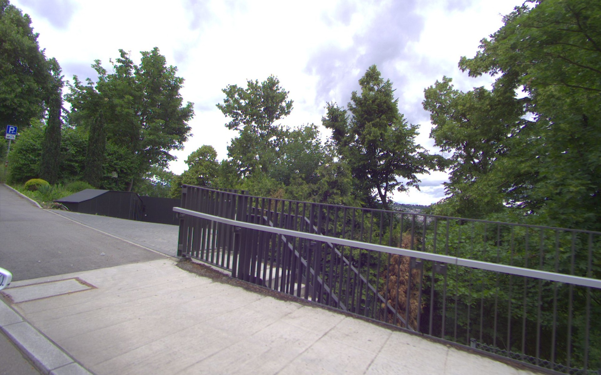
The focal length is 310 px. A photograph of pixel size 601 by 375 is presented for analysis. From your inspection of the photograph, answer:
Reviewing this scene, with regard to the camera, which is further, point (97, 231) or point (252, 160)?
point (252, 160)

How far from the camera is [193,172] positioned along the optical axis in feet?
128

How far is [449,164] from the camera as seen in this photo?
19316mm

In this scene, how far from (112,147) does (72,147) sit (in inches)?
85.6

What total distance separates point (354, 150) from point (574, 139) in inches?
564

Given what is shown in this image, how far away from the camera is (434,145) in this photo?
21.3 meters

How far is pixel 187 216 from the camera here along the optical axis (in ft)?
18.2

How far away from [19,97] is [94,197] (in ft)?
77.6

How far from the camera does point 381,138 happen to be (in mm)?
20600

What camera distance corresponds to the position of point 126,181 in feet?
55.0

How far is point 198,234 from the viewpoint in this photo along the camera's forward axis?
17.9 ft

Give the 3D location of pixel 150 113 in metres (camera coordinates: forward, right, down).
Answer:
(19.36, -9.50, -5.00)

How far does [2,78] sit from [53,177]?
792 inches

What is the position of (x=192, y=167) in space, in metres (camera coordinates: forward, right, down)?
(41.38, -14.68, -3.67)

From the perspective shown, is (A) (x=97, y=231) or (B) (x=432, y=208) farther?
(B) (x=432, y=208)

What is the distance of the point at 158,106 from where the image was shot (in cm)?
1925

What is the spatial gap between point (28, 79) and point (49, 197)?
23.9 m

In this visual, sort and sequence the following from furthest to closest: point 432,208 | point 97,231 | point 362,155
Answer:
point 362,155
point 432,208
point 97,231

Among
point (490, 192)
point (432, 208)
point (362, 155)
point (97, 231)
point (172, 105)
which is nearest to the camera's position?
point (97, 231)

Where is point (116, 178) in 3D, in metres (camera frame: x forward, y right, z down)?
(16.49, -9.88, -0.87)

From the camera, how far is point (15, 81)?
2547 cm

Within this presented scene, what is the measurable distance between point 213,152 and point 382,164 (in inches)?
1117
